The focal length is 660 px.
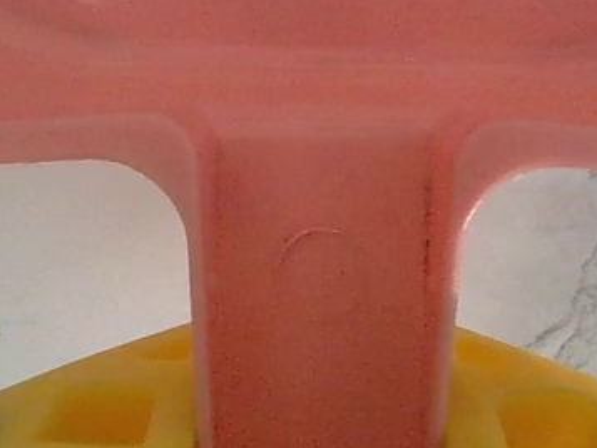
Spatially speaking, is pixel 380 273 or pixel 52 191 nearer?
pixel 380 273

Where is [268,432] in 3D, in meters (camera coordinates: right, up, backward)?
(-0.003, -0.021, -0.070)

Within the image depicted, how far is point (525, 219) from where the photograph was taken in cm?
12.4

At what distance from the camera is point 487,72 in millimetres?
79

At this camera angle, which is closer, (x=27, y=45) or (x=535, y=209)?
(x=27, y=45)

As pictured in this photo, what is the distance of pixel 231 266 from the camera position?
0.062 metres

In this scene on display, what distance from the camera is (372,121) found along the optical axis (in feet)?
0.200

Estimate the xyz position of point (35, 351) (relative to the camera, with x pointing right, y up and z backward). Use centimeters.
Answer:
(-5.7, -2.7, -14.6)

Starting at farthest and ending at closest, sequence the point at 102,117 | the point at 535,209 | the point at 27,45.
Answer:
the point at 535,209 → the point at 27,45 → the point at 102,117

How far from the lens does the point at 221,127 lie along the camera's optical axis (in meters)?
0.059

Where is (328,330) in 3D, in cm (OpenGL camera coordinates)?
(0.3, -1.0, -6.5)

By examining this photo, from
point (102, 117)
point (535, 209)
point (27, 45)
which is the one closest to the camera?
point (102, 117)

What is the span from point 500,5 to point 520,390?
0.050 metres

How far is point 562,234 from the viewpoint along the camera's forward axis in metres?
0.126

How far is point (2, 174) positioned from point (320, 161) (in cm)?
8.6

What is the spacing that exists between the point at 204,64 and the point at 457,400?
0.050 meters

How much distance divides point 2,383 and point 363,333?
0.116m

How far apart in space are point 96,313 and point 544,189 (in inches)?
3.68

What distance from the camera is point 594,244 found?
0.127 metres

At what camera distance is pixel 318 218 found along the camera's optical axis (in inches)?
2.40

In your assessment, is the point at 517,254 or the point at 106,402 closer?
the point at 106,402

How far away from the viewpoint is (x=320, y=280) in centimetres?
6.3
